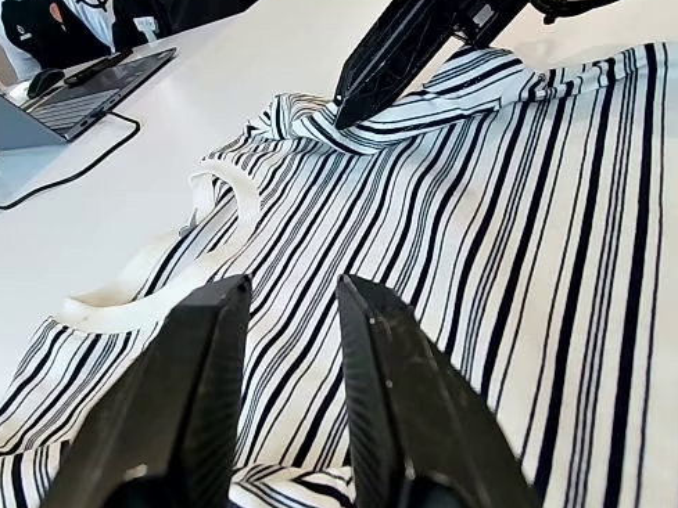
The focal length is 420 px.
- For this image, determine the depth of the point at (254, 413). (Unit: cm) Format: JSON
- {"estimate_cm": 16.6}
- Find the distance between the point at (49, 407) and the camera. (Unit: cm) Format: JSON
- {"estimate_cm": 21.0}
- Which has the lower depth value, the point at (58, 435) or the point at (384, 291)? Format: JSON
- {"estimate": "point at (384, 291)"}
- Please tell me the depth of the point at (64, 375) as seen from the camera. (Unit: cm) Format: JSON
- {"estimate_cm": 22.1}
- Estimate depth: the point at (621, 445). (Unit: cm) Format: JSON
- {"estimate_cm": 12.4}
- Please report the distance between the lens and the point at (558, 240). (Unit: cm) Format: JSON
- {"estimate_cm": 18.3}
